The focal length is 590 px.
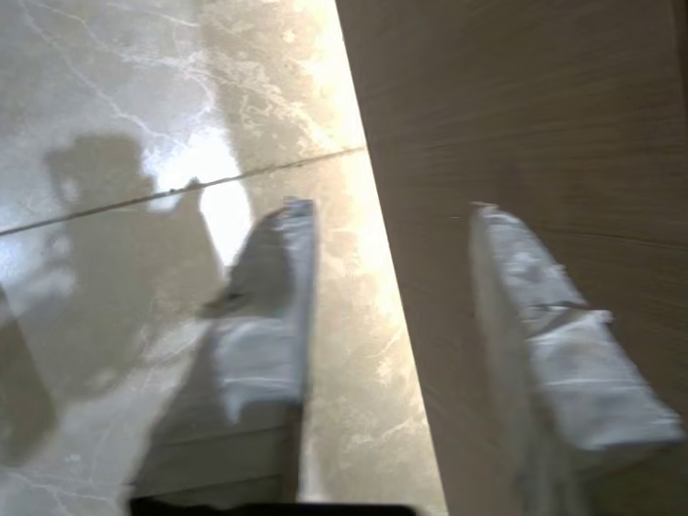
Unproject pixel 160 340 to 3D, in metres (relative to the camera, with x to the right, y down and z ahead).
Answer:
(-0.166, 0.075, 0.537)

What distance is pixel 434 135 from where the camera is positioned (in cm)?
28.2

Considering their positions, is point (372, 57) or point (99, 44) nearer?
point (372, 57)

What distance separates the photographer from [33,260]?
504 mm

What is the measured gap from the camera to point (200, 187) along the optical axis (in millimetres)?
536

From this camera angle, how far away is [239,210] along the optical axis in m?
0.545

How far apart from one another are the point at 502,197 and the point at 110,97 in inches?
15.50

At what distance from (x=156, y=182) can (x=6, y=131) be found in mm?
126

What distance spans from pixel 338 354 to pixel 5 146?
345mm

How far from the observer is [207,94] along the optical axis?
53.1cm

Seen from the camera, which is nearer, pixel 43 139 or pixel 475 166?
pixel 475 166

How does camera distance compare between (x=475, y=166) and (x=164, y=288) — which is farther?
(x=164, y=288)

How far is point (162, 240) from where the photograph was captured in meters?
0.530

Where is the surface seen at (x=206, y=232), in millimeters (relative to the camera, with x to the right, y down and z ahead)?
(-125, -23, 539)

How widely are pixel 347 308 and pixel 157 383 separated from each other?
18.8 cm

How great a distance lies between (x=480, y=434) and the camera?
346 millimetres

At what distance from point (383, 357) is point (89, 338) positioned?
27.2 cm

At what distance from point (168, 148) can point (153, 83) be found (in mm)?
58

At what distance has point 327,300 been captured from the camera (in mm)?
585

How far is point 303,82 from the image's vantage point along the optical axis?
55.0cm

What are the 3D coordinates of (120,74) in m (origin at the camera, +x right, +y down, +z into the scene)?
(-0.193, -0.159, 0.512)
